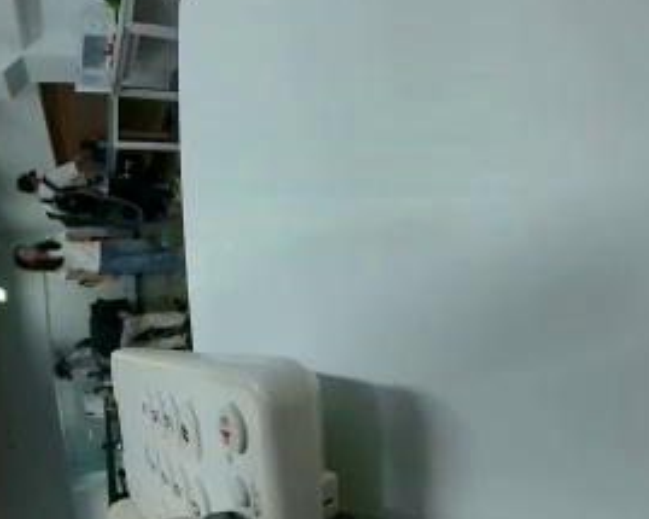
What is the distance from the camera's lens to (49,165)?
3.720 meters

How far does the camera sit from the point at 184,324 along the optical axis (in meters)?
3.236

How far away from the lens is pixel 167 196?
3.511m

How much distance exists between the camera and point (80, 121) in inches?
129.84

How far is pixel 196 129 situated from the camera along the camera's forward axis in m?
0.271

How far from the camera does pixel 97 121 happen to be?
3.386m

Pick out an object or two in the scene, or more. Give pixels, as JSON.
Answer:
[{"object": "telephone", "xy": [218, 433]}]

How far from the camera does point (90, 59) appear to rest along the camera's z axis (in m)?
2.106

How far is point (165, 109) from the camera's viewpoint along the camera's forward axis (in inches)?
137.70
